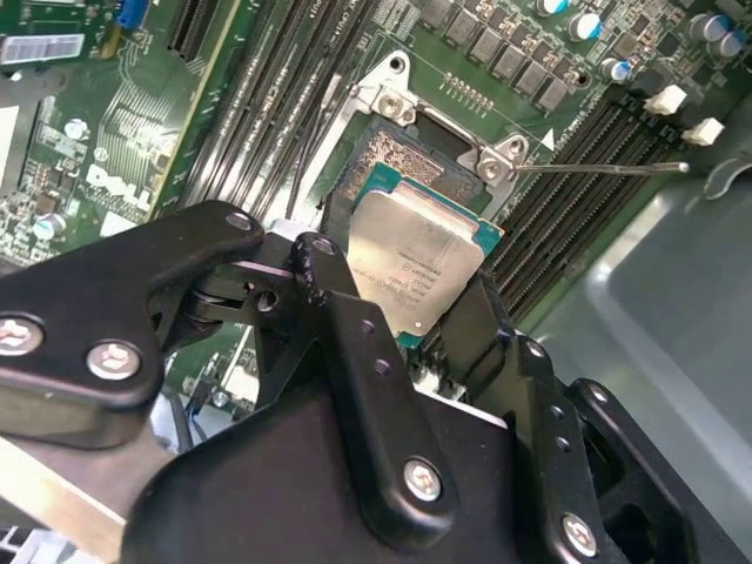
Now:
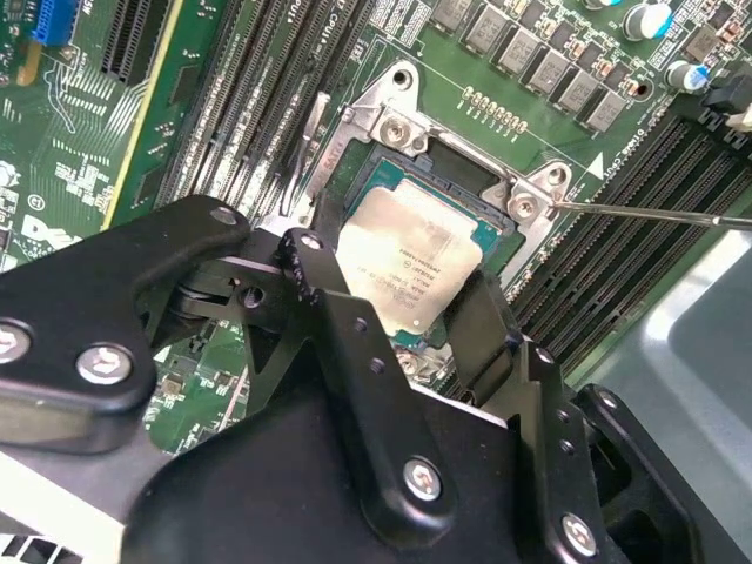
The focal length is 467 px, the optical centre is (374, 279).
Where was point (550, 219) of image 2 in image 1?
[512, 181]
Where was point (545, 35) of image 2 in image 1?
[507, 35]
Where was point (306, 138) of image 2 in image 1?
[320, 108]
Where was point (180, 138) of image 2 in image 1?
[222, 104]
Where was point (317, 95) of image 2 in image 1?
[332, 75]
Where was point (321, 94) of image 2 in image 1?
[335, 74]
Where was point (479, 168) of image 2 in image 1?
[456, 137]
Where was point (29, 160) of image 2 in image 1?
[99, 119]
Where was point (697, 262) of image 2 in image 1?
[630, 223]
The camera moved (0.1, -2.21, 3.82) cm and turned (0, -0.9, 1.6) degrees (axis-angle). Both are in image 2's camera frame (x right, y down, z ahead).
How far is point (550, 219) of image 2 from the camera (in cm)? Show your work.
Match in image 1: (512, 181)
Lens distortion: small
With the camera's turn undone = (512, 181) rotated by (0, 0.9, -1.6) degrees = (517, 177)
Disparity in y = 177 - 219 = -42 px
Pixels from centre = 177 - 279 = -102 px
Depth = (focal length * move down - pixels from centre * move ahead) / disparity = (467 * (-2.21) - (-102) * 3.82) / (-42) = (-1032.07 - (-389.64)) / (-42) = -642.43 / (-42) = 15.3 cm
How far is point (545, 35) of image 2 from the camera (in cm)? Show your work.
Match in image 1: (507, 35)
Lens distortion: small
With the camera's turn undone = (507, 35) rotated by (0, 0.9, -1.6) degrees = (508, 30)
Disparity in x = 508 - 545 = -37 px
Pixels from centre = 508 - 374 = 134 px
Depth = (focal length * move right - pixels from centre * move ahead) / disparity = (467 * 0.1 - 134 * 3.82) / (-37) = (46.7 - 511.88) / (-37) = -465.18 / (-37) = 12.6 cm
